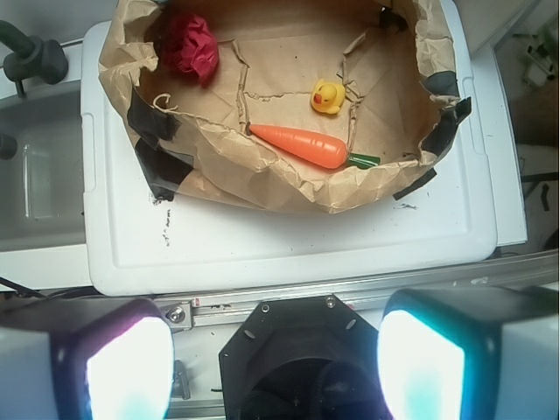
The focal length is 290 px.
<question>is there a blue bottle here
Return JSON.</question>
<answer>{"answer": false}</answer>
<question>How far from the camera would you say the duck is? [millimetres] Return JSON.</question>
<answer>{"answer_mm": 267}</answer>
<question>Depth estimate for the point at (230, 132), please. [millimetres] Return JSON.</question>
<answer>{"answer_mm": 166}</answer>
